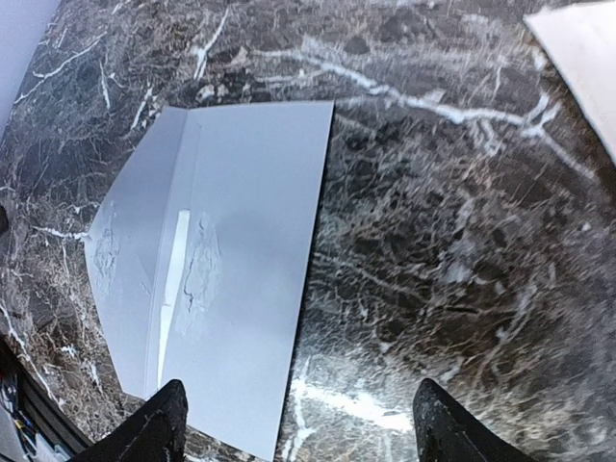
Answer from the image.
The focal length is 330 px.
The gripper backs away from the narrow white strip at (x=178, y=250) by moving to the right.
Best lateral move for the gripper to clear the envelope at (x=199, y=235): right.
